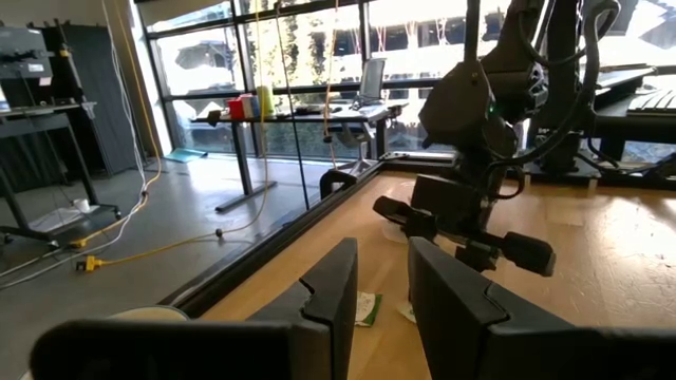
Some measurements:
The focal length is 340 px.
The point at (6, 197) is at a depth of 228.2cm.
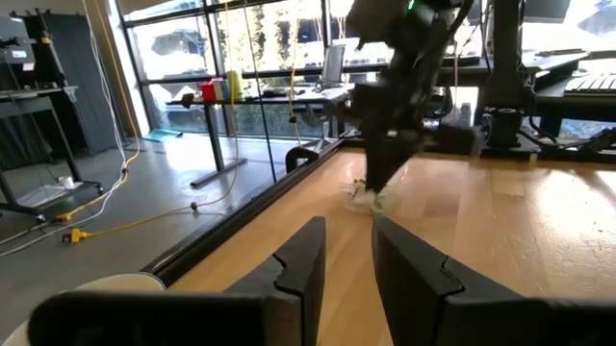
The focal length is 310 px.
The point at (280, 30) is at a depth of 319.7cm.
